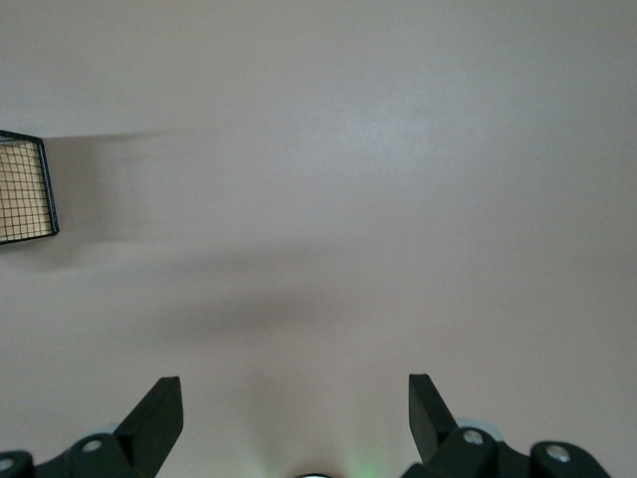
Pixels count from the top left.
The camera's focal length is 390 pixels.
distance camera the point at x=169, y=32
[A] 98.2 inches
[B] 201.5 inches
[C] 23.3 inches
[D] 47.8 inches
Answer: [C] 23.3 inches
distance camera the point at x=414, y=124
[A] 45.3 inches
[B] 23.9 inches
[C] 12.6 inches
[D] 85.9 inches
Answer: [B] 23.9 inches
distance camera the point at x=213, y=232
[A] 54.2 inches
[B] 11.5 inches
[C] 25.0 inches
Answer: [C] 25.0 inches
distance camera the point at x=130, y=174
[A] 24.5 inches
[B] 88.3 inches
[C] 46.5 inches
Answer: [A] 24.5 inches
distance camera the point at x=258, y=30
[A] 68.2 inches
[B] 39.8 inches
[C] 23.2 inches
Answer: [C] 23.2 inches
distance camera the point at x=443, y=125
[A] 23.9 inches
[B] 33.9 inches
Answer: [A] 23.9 inches
